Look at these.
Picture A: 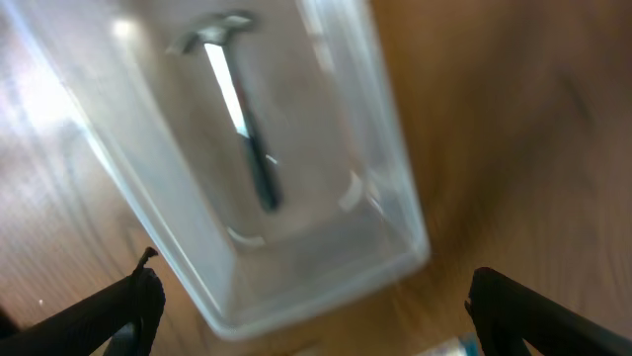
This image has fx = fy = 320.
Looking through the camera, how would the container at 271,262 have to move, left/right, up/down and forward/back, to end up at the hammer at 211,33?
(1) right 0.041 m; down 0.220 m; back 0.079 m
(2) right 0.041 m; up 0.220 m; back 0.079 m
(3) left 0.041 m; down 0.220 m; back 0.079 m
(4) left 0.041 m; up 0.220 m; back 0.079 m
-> 4
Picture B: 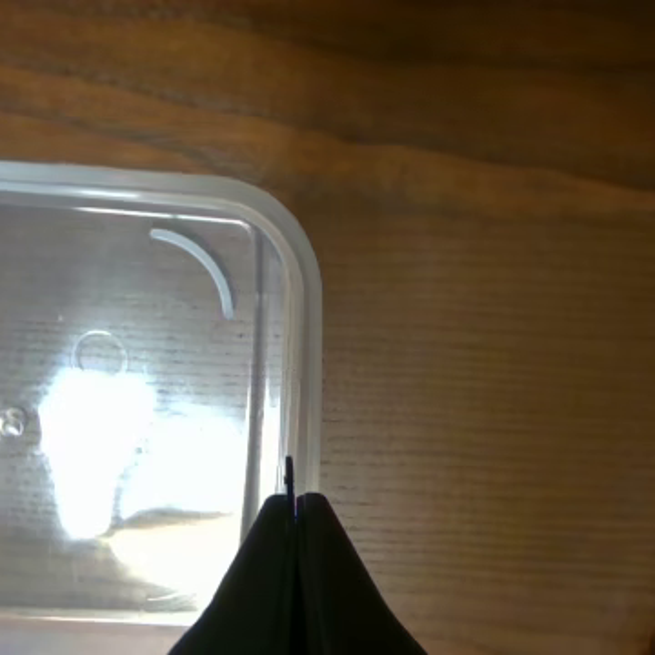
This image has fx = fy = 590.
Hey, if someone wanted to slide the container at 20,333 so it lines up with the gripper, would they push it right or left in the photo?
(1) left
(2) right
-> 2
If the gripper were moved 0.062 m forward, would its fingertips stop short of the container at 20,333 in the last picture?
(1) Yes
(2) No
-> 1
